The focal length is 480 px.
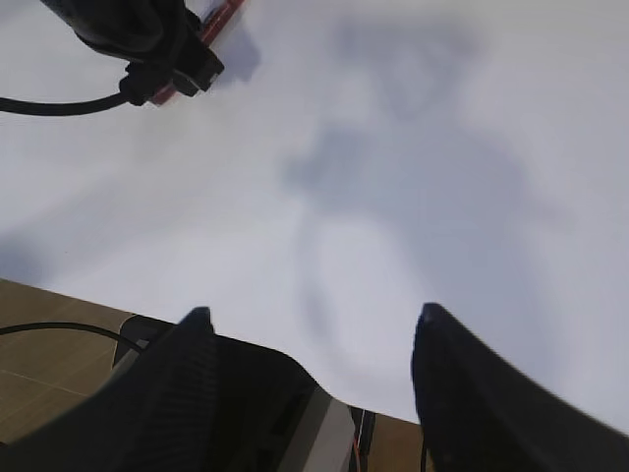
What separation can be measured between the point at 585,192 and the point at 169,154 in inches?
12.02

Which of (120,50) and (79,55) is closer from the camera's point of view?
(120,50)

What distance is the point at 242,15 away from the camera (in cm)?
37.8

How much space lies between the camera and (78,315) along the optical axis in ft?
4.05

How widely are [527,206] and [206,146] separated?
24.0cm

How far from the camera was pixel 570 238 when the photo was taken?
33.5 cm

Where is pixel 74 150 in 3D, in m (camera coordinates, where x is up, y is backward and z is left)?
(0.053, -0.391, 0.195)

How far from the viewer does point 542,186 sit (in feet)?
1.11

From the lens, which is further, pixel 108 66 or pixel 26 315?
pixel 26 315

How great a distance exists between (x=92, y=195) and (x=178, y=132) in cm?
8.5

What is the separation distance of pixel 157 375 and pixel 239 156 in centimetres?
29.7

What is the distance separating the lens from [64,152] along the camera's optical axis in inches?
15.43

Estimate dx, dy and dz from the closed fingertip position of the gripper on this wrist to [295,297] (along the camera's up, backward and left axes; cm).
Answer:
(-3.5, -23.8, 1.5)

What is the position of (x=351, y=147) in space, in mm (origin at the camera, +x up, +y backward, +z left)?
(52, -360, -26)

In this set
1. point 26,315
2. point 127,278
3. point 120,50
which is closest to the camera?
point 120,50

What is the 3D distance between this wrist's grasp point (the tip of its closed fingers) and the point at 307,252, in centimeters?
23.9

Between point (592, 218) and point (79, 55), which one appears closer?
point (592, 218)

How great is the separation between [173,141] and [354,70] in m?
0.15

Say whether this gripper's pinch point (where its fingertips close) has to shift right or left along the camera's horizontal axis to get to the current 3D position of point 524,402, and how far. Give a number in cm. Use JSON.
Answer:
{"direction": "right", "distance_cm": 3.4}

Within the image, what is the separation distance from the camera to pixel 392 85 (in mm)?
359

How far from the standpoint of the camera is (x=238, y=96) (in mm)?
375

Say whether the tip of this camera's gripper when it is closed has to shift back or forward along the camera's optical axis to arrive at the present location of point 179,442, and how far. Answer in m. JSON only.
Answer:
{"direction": "back", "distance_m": 0.030}

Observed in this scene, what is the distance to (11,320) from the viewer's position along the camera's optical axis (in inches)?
49.83

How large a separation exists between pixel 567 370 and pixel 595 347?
24 millimetres

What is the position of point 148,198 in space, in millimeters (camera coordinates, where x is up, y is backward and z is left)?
(15, -379, 131)

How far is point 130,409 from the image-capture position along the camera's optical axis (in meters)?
0.08

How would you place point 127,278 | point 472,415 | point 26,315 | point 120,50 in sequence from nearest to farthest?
point 472,415 < point 120,50 < point 127,278 < point 26,315
